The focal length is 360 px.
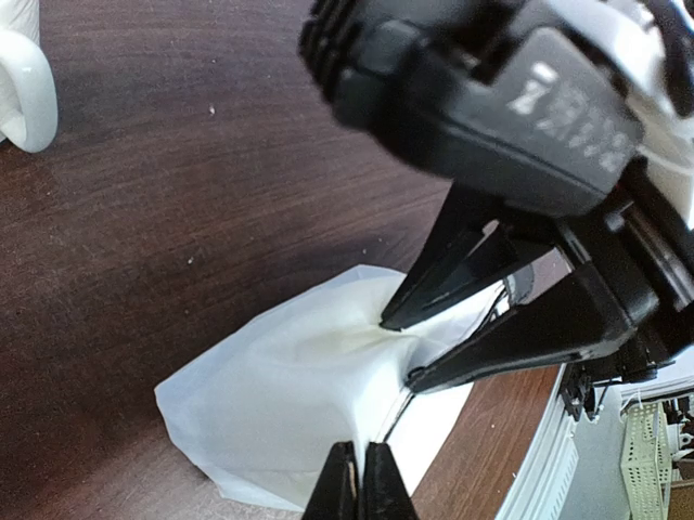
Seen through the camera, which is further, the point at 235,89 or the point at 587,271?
the point at 235,89

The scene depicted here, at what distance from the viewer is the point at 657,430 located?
52.2 cm

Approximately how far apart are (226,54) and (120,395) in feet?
0.84

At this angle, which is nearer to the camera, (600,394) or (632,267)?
(632,267)

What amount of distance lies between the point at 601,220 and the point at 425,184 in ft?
0.96

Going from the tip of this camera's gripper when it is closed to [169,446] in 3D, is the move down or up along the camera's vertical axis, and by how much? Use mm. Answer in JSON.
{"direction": "down", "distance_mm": 32}

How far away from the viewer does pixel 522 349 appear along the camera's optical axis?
92mm

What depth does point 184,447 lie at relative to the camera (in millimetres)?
147

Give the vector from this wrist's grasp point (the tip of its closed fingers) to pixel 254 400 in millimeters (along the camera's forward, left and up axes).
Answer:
(27, 37, 7)

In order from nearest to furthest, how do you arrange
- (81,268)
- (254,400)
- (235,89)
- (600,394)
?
(254,400) < (81,268) < (235,89) < (600,394)

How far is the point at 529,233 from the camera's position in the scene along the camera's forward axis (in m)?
0.13

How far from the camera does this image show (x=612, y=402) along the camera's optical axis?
57.7cm

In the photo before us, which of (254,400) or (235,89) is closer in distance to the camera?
(254,400)

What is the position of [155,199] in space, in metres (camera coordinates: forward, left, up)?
(0.182, 0.113, 0.040)

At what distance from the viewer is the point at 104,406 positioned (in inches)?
5.27

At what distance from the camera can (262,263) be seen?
0.704 feet

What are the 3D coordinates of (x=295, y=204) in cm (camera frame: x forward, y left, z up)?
(24.5, 4.2, 4.6)

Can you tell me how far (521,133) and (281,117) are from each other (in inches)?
10.33

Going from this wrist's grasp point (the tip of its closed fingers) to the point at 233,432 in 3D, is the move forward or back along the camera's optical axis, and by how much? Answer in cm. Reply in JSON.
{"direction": "forward", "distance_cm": 3.1}

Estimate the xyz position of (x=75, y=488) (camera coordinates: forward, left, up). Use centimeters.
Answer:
(11.0, 12.7, -9.8)

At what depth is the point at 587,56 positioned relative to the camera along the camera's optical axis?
0.03 metres

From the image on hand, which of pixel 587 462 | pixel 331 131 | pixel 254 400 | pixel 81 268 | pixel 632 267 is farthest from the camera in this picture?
pixel 587 462

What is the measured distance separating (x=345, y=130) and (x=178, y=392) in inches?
9.87

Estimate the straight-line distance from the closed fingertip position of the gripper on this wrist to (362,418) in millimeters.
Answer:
13

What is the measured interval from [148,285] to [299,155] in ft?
0.49

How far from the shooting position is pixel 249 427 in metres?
0.12

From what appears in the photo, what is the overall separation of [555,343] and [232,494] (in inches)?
6.26
